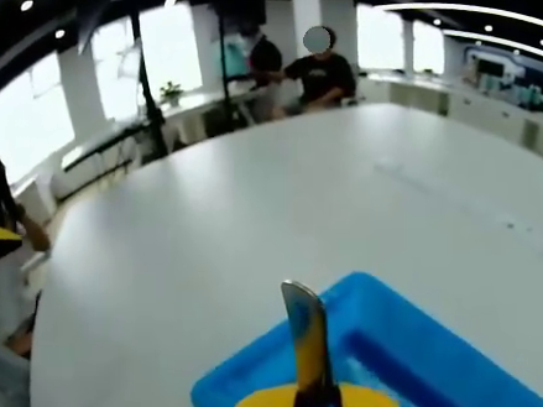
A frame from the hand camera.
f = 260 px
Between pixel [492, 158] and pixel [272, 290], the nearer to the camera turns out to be pixel [272, 290].
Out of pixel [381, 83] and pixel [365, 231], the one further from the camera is pixel [381, 83].
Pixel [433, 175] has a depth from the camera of 0.371 m.
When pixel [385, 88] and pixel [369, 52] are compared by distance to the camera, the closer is pixel [385, 88].
